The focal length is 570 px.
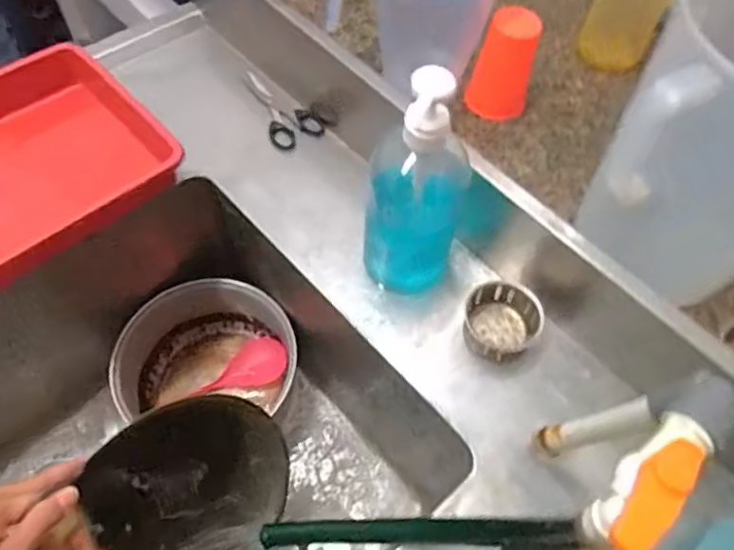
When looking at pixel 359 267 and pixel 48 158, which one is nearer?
pixel 359 267

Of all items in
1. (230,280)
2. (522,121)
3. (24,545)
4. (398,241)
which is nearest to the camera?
(24,545)

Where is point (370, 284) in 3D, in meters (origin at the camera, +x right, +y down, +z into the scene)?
(0.004, 0.011, 0.608)

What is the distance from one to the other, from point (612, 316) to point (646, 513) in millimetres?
316

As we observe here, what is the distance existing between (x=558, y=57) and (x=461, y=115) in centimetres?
18.0

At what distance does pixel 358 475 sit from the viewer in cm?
80.0

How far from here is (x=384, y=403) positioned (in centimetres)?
84.3

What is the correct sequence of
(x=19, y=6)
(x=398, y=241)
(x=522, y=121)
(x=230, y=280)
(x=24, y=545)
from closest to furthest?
1. (x=24, y=545)
2. (x=398, y=241)
3. (x=522, y=121)
4. (x=230, y=280)
5. (x=19, y=6)

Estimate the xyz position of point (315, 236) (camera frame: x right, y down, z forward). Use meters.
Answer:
(-0.059, -0.044, 0.651)

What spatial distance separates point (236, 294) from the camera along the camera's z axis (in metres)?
0.801

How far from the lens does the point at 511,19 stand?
25.02 inches

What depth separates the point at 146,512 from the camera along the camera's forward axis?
0.633m

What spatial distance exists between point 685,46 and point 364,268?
348 mm

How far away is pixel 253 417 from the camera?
1.966ft

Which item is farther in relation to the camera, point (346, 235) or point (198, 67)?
point (198, 67)

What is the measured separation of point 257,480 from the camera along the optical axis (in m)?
0.665

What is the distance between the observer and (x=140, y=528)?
2.066 feet

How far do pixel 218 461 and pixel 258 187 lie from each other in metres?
0.320

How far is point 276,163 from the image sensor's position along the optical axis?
69.7cm

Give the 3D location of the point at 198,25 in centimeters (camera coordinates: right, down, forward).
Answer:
(-23.8, -35.4, 81.2)

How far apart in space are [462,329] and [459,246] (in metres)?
0.084

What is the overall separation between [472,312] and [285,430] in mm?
371
